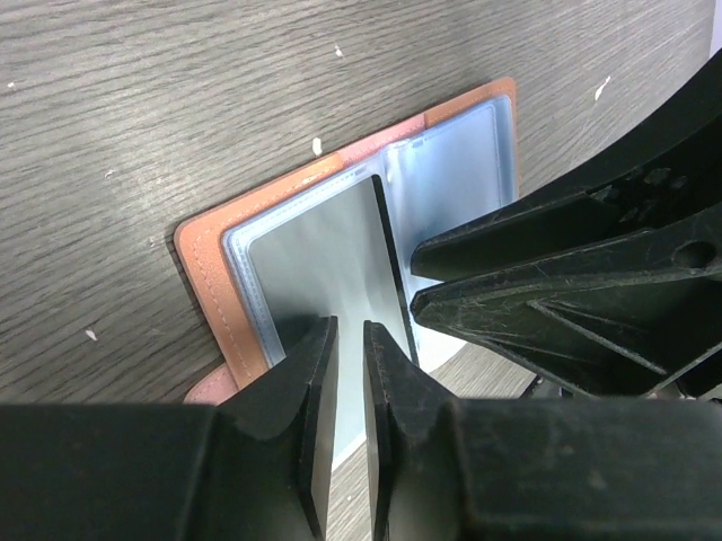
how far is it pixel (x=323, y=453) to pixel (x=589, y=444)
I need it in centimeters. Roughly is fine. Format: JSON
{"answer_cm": 8}
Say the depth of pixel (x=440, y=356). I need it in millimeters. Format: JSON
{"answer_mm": 216}
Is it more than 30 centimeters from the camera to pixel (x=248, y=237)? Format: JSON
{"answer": false}
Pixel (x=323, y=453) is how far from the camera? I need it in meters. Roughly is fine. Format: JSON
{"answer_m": 0.11}
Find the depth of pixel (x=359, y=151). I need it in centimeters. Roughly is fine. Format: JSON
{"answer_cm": 16}
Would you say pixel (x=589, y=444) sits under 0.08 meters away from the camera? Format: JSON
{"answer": true}
